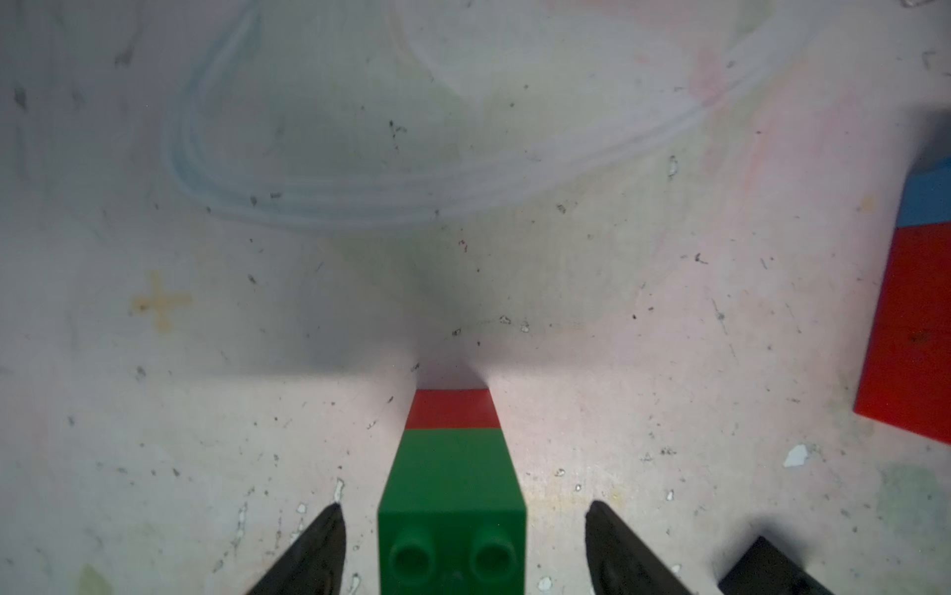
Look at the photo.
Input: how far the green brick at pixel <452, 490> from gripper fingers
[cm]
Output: My estimate: 2.4 centimeters.
